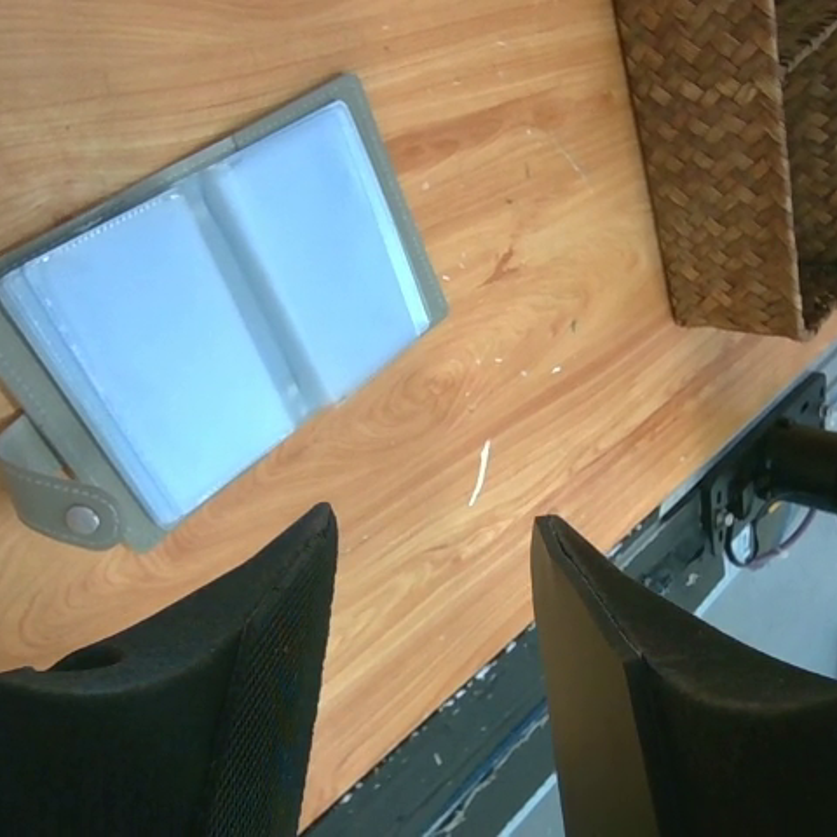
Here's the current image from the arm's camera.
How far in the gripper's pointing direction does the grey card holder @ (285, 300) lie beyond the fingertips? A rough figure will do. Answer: roughly 12 cm
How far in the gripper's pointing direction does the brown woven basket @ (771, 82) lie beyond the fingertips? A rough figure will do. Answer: roughly 26 cm
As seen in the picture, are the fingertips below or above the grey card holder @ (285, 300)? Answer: below
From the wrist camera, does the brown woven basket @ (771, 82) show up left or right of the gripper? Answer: right
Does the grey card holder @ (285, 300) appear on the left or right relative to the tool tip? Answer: left
